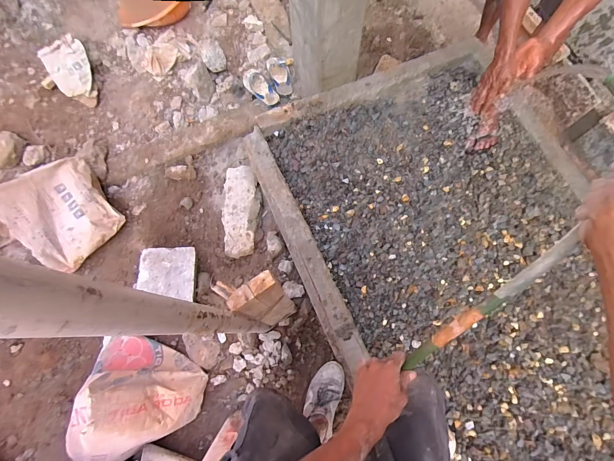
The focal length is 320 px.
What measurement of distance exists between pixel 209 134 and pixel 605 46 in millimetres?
1846

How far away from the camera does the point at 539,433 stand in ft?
3.101

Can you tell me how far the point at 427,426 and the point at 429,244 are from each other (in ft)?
2.210

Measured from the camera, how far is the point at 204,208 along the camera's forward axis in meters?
1.353

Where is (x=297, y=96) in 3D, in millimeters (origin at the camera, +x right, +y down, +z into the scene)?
(-47, -638, 1499)

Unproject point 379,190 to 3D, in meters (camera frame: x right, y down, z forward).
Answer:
(0.276, -0.153, 1.201)

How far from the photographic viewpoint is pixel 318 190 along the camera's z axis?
1.178 meters

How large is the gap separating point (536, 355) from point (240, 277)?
104.7 cm

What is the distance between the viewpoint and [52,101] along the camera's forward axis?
4.521 feet

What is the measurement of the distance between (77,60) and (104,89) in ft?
0.459

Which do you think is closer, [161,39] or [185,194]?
[185,194]

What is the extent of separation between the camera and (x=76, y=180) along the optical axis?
3.827ft

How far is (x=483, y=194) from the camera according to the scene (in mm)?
1164

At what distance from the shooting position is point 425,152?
1.240 metres

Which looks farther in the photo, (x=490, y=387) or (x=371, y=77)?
(x=371, y=77)

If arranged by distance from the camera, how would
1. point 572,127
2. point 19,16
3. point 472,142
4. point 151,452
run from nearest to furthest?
point 151,452, point 472,142, point 19,16, point 572,127

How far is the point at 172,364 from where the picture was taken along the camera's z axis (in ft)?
3.490

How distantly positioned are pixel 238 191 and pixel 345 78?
2.105 feet

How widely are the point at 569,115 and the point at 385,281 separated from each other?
1308 millimetres

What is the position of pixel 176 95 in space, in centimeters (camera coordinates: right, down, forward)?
(-61.1, -63.2, 147.6)

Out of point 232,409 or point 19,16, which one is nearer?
point 232,409

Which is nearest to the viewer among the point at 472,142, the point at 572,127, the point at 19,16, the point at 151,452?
the point at 151,452

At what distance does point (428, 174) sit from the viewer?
121.9 centimetres
